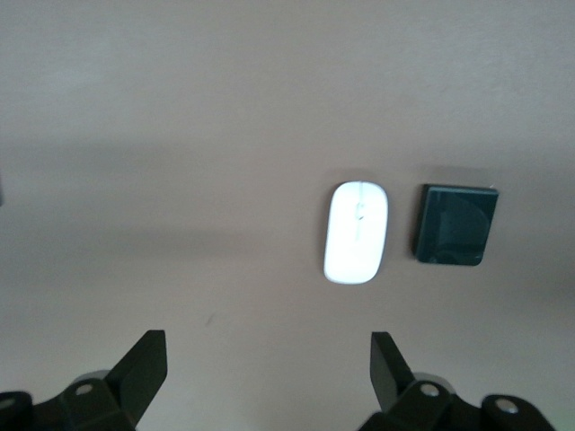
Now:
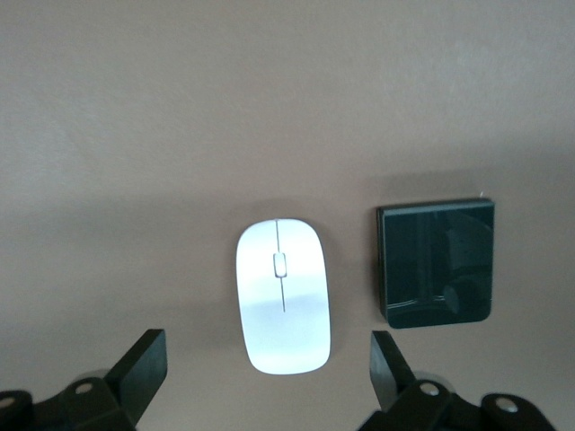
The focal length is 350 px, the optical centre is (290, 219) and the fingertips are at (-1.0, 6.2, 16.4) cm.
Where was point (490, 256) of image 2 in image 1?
[487, 228]
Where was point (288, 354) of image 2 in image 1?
[351, 268]
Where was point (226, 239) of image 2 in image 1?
[324, 189]
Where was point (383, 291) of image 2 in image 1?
[417, 239]
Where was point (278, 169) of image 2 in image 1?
[367, 149]
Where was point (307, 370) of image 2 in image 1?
[358, 282]
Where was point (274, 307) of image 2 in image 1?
[350, 236]
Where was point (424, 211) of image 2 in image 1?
[455, 191]
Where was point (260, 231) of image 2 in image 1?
[349, 187]
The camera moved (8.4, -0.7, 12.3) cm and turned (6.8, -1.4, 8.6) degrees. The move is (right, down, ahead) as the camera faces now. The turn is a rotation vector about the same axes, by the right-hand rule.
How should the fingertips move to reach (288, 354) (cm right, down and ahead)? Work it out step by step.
Same point in image 1: (351, 268)
Lens distortion: small
With the camera's turn undone = (351, 268) rotated by (-6.8, 1.4, -8.6) degrees = (371, 301)
Parallax in x = 371 − 288 = 83 px
Pixels from centre = 371 − 290 = 81 px
Depth = (focal length × move right − pixels from centre × move ahead) ÷ parallax = (350 × 8.4 − 81 × 12.3) ÷ 83 = (2940 − 996.3) ÷ 83 = 1943.7 ÷ 83 = 23.4 cm
Right of the camera = (x − centre x) × depth ÷ focal length = (288 − 290) × 23.4 ÷ 350 = -0.1 cm
Down from the camera = (y − centre y) × depth ÷ focal length = (354 − 219) × 23.4 ÷ 350 = 9.0 cm
Offset = (right, down, depth) − fingertips = (-0.1, 9.0, 23.4) − (-1.0, 6.2, 16.4) = (0.9, 2.8, 7.0) cm
Would closing now pinch that exact spot? no
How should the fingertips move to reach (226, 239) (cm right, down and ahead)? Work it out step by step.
Same point in image 1: (324, 189)
Lens distortion: small
With the camera's turn undone = (324, 189) rotated by (-6.8, 1.4, -8.6) degrees = (331, 225)
Parallax in x = 331 − 226 = 105 px
Pixels from centre = 331 − 290 = 41 px
Depth = (focal length × move right − pixels from centre × move ahead) ÷ parallax = (350 × 8.4 − 41 × 12.3) ÷ 105 = (2940 − 504.3) ÷ 105 = 2435.7 ÷ 105 = 23.2 cm
Right of the camera = (x − centre x) × depth ÷ focal length = (226 − 290) × 23.2 ÷ 350 = -4.2 cm
Down from the camera = (y − centre y) × depth ÷ focal length = (239 − 219) × 23.2 ÷ 350 = 1.3 cm
Offset = (right, down, depth) − fingertips = (-4.2, 1.3, 23.2) − (-1.0, 6.2, 16.4) = (-3.2, -4.9, 6.8) cm
Would closing now pinch that exact spot? no
